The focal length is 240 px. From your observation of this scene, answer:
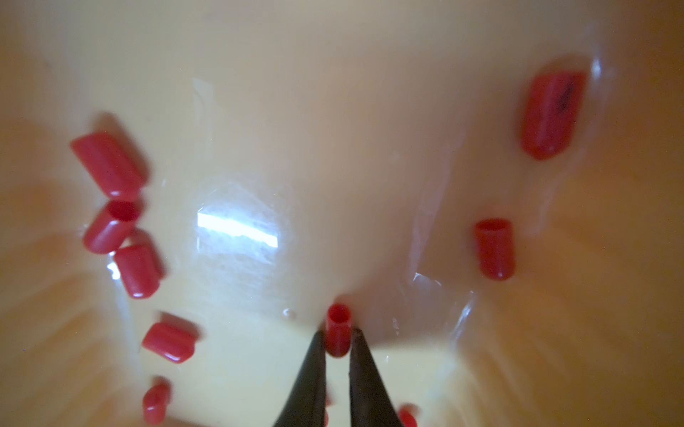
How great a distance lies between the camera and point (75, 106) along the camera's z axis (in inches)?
2.58

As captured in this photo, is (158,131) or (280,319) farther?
(280,319)

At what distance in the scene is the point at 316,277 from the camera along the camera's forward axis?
0.084 meters

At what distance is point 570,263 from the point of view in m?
0.065

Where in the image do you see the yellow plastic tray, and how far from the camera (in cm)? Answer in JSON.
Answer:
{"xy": [332, 111], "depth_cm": 6.4}

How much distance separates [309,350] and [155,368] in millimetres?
76

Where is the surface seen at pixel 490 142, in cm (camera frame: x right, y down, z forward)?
(4.2, -1.7, 6.5)

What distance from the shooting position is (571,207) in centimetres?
6.5

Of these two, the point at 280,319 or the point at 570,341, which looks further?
the point at 280,319

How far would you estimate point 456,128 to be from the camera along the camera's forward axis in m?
0.064

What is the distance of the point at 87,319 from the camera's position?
0.286 ft

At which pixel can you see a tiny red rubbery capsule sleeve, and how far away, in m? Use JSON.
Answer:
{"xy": [338, 319], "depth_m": 0.088}

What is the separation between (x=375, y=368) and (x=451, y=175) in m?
0.058

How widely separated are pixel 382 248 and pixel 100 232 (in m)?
0.088

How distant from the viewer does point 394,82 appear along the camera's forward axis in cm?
6.1

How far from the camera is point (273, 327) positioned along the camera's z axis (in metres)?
0.093

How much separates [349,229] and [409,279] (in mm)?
28

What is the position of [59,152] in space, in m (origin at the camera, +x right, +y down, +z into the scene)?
(-0.078, -0.015, 0.068)

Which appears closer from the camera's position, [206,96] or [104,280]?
[206,96]
